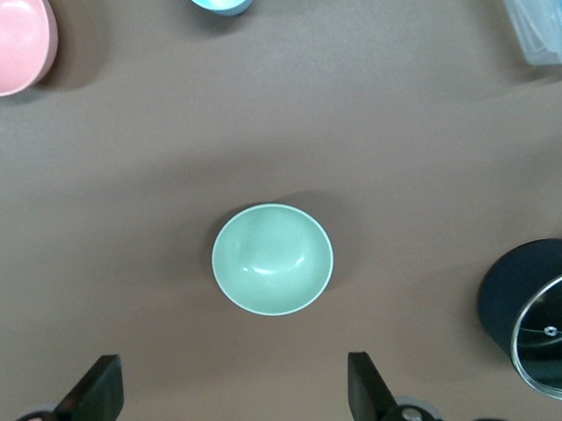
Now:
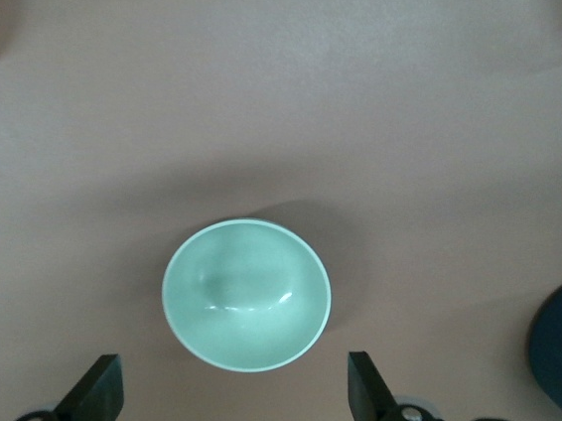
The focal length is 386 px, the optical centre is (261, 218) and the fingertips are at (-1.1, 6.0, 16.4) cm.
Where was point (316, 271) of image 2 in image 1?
[323, 241]
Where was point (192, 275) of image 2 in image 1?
[231, 244]
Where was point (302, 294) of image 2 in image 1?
[312, 259]
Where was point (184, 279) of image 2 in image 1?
[226, 247]
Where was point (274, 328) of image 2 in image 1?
[290, 283]
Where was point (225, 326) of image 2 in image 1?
[253, 281]
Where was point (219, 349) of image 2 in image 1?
[250, 297]
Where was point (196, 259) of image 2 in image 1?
[234, 234]
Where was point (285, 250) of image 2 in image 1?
[299, 226]
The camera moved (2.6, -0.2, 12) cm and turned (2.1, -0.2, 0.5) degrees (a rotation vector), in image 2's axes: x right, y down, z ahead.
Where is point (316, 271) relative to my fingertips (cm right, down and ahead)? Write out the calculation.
Match in image 1: (323, 241)
Lens distortion: small
With the camera's turn undone = (323, 241) rotated by (-2.1, 0.2, -0.5) degrees = (325, 255)
Shift in y = 255 − 271 = -16 px
Pixels from centre = 255 − 218 = 37 px
Depth = (focal length × move down − pixels from centre × move ahead) / shift = (386 × (-0.2) − 37 × 12) / (-16) = (-77.2 − 444) / (-16) = -521.2 / (-16) = 32.6 cm
Right of the camera = (x − centre x) × depth / focal length = (316 − 261) × 32.6 / 386 = 4.6 cm
Down from the camera = (y − centre y) × depth / focal length = (271 − 218) × 32.6 / 386 = 4.5 cm
Offset = (right, down, depth) − fingertips = (4.6, 4.5, 32.6) − (-1.1, 6.0, 16.4) = (5.7, -1.5, 16.2) cm
If I closed now, would that point be between the fingertips? no
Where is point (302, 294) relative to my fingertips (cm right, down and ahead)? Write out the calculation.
Match in image 1: (312, 259)
Lens distortion: small
With the camera's turn undone = (312, 259) rotated by (-2.1, 0.2, -0.5) degrees = (314, 273)
Shift in y = 273 − 294 = -21 px
Pixels from centre = 273 − 218 = 55 px
Depth = (focal length × move down − pixels from centre × move ahead) / shift = (386 × (-0.2) − 55 × 12) / (-21) = (-77.2 − 660) / (-21) = -737.2 / (-21) = 35.1 cm
Right of the camera = (x − centre x) × depth / focal length = (302 − 261) × 35.1 / 386 = 3.7 cm
Down from the camera = (y − centre y) × depth / focal length = (294 − 218) × 35.1 / 386 = 6.9 cm
Offset = (right, down, depth) − fingertips = (3.7, 6.9, 35.1) − (-1.1, 6.0, 16.4) = (4.8, 0.9, 18.7) cm
If I closed now, would that point be between the fingertips? no
